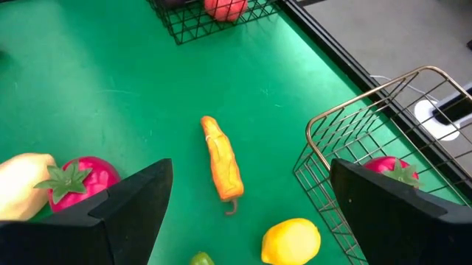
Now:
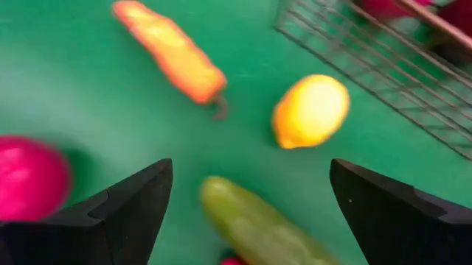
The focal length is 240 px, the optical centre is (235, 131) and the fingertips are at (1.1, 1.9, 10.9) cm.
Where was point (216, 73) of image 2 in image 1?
[240, 185]
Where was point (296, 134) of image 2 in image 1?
[274, 254]
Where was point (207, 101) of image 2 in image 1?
[226, 199]
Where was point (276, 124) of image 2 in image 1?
[265, 241]
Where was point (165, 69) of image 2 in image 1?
[211, 167]
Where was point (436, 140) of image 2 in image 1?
out of view
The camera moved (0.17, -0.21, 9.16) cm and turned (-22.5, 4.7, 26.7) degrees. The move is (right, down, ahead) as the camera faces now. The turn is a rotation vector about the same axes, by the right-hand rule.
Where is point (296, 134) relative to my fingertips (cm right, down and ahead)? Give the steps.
Same point in image 1: (274, 254)
Lens distortion: small, but the point shifts too little to triangulate reliably
Estimated depth ≈ 18.8 cm
Right of the camera = (x − centre x) × depth / focal length = (296 − 235) × 18.8 / 240 = 4.8 cm
Down from the camera = (y − centre y) × depth / focal length = (134 − 131) × 18.8 / 240 = 0.2 cm
From the fingertips = (right, down, depth) − fingertips = (4.8, 0.2, 18.8) − (1.1, 1.9, 10.9) = (3.7, -1.7, 7.9) cm
Is that point where the fingertips would close? no
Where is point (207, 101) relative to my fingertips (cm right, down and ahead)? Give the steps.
Same point in image 1: (226, 199)
Lens distortion: small
With the camera's turn undone = (226, 199) rotated by (22.5, -4.7, -26.7) degrees = (216, 108)
Shift in x = 216 − 207 = 9 px, too small to triangulate
Estimated depth ≈ 20.2 cm
Right of the camera = (x − centre x) × depth / focal length = (207 − 235) × 20.2 / 240 = -2.4 cm
Down from the camera = (y − centre y) × depth / focal length = (101 − 131) × 20.2 / 240 = -2.5 cm
From the fingertips = (right, down, depth) − fingertips = (-2.4, -2.5, 20.2) − (1.1, 1.9, 10.9) = (-3.5, -4.4, 9.3) cm
Is that point where the fingertips would close? no
